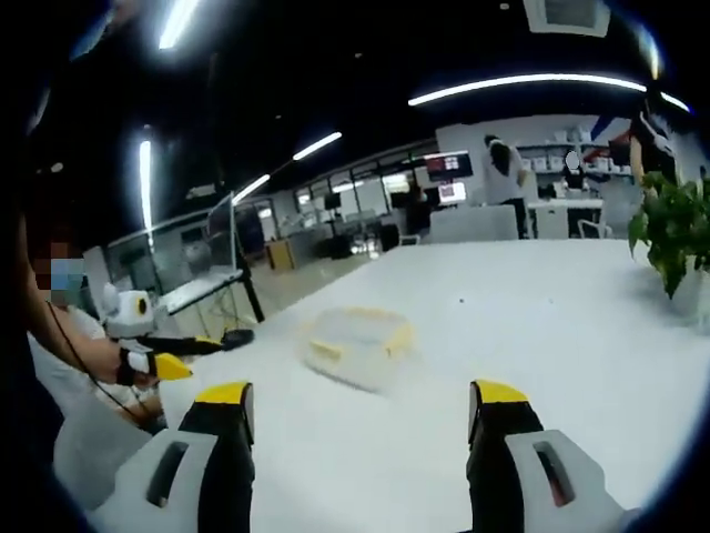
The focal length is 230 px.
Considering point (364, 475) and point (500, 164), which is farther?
point (500, 164)

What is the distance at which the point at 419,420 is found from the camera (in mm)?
239

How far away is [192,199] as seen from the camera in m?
4.38

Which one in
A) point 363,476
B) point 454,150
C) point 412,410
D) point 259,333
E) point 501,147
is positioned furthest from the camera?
point 454,150

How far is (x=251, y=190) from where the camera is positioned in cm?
502.0

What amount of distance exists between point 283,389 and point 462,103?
529.4 centimetres

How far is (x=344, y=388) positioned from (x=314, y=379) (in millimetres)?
62

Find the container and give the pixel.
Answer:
(357, 342)

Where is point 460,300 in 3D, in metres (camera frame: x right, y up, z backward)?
(0.239, -0.060, -0.509)

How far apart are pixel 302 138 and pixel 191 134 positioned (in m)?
2.25

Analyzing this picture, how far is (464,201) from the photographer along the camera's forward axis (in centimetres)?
289.6

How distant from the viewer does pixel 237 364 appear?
438 mm

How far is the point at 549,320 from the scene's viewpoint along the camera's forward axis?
325mm

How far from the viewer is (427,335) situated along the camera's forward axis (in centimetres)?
41.2

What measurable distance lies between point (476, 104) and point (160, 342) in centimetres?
552.6

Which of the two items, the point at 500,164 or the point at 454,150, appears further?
the point at 454,150

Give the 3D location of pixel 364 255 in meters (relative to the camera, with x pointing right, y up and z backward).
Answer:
(0.126, 0.367, -4.655)

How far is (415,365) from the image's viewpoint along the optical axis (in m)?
0.34
